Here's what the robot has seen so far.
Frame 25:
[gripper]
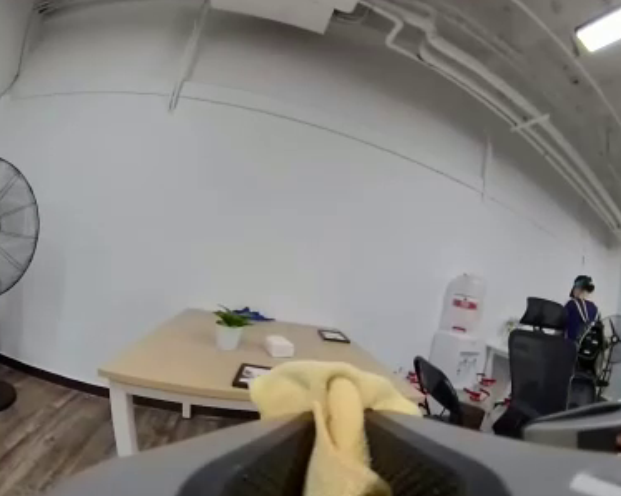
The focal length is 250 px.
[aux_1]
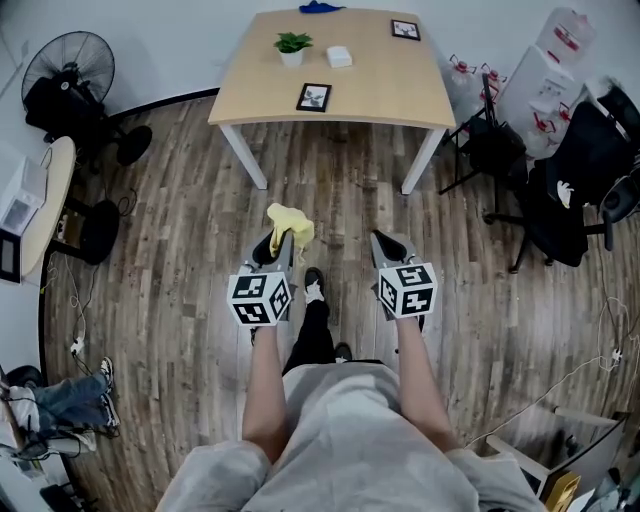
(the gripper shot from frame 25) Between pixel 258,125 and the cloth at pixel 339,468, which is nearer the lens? the cloth at pixel 339,468
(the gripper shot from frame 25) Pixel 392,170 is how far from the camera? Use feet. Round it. 6 feet
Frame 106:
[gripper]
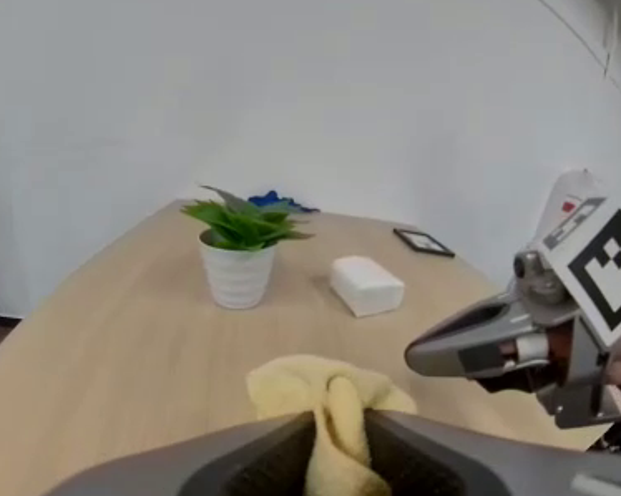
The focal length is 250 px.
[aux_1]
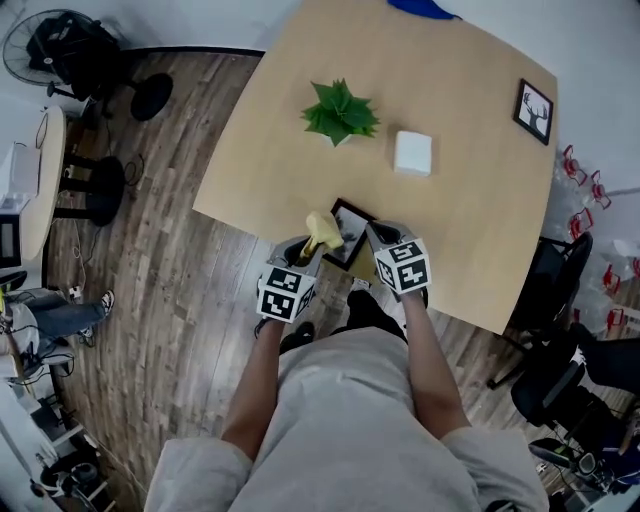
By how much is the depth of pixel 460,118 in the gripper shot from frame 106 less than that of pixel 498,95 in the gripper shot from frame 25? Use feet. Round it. 2 feet
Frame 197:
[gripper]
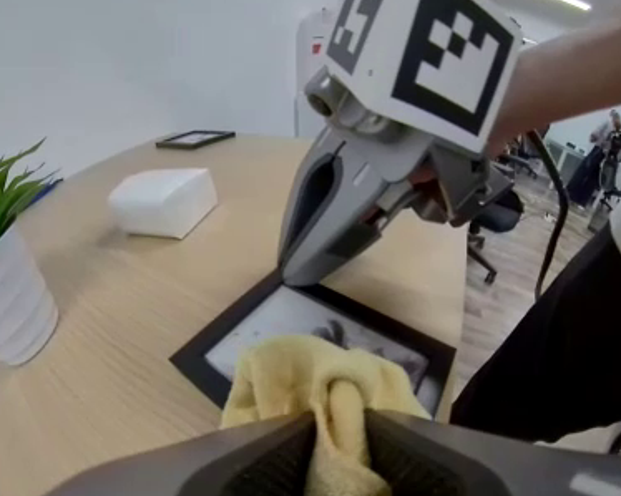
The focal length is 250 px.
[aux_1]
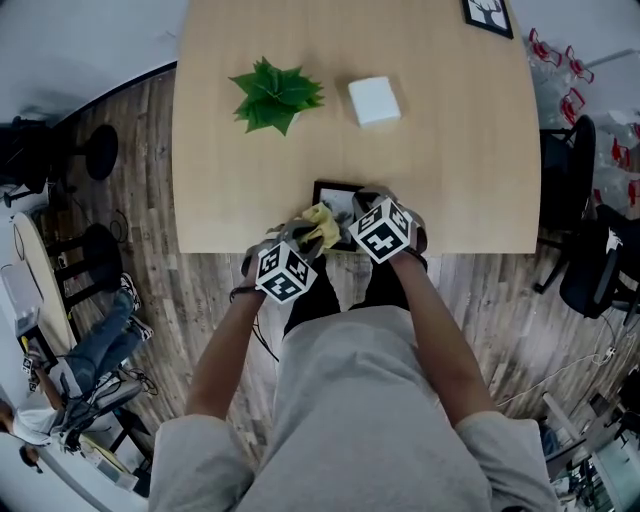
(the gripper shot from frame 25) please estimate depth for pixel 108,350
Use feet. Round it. 4 feet
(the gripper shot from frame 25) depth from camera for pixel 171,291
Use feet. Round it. 5 feet
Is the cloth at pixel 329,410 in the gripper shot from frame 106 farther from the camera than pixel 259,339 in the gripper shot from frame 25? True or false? false
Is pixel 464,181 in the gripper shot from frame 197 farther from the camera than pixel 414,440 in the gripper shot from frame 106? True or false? true
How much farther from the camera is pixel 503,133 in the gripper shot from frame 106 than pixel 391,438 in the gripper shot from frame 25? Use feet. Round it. 3 feet
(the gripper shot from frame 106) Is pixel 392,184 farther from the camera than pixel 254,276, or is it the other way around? pixel 392,184
